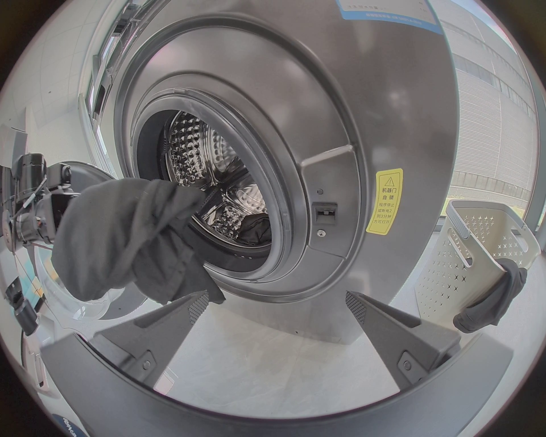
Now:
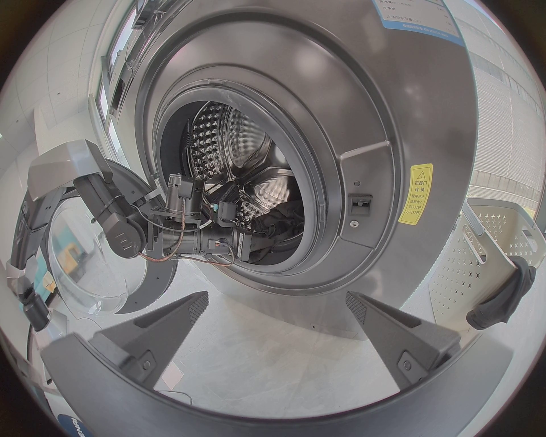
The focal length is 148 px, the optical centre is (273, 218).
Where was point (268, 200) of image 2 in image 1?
[252, 205]
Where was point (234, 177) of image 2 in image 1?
[217, 181]
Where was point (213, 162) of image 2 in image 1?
[195, 167]
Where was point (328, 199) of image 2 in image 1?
[293, 207]
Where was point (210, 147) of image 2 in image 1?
[193, 151]
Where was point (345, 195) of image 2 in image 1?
[309, 203]
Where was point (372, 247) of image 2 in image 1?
[342, 256]
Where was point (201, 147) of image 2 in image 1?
[183, 151]
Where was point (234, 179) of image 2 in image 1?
[217, 183]
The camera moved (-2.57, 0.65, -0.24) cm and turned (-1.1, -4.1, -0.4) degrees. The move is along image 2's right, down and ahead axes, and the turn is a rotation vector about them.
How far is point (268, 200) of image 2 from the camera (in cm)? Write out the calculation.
Match in image 1: (252, 205)
Lens distortion: small
With the camera's turn undone = (252, 205) rotated by (1.1, 4.1, 0.4) degrees = (263, 202)
Shift in x = 263 - 268 = -5 px, too small to triangulate
Depth ~ 55.3 cm
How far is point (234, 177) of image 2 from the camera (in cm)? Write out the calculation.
Match in image 1: (217, 181)
Lens distortion: small
With the camera's turn undone = (217, 181) rotated by (1.1, 4.1, 0.4) degrees = (229, 179)
Shift in x = 229 - 234 = -5 px, too small to triangulate
Depth ~ 57.0 cm
